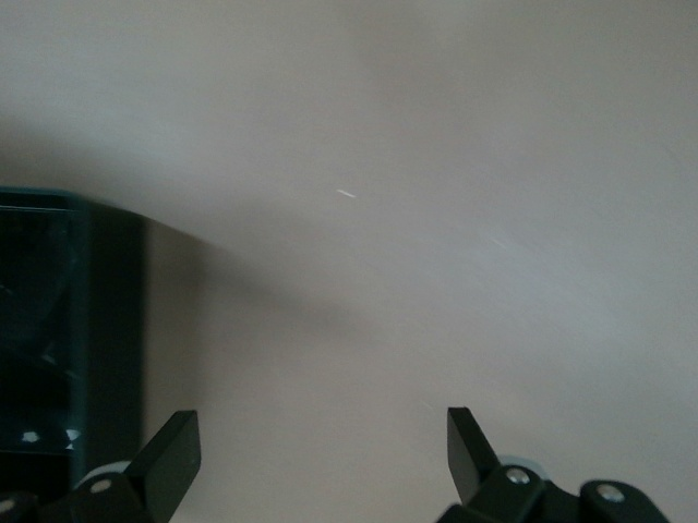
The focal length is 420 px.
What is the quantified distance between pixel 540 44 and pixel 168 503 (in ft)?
1.320

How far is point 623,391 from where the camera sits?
1.186ft

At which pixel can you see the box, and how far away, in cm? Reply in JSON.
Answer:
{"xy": [56, 326], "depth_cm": 35.3}

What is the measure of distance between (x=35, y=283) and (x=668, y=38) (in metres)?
0.566

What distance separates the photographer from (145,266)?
1.185 ft

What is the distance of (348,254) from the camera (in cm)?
36.3

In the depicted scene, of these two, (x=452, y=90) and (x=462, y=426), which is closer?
(x=462, y=426)

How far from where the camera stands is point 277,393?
0.369 m

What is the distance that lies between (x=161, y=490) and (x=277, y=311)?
24.8 cm

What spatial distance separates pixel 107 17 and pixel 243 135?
0.157m

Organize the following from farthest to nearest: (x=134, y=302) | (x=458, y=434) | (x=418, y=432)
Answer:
(x=418, y=432)
(x=134, y=302)
(x=458, y=434)

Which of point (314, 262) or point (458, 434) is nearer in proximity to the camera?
point (458, 434)

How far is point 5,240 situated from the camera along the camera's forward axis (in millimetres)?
349

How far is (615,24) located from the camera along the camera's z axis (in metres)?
0.348

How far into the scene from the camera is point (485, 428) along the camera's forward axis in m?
0.366

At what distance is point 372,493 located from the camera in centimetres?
37.2

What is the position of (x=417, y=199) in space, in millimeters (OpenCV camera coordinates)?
(56, -54, 359)

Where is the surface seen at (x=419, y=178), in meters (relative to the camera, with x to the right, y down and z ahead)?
(0.057, -0.072, 0.359)
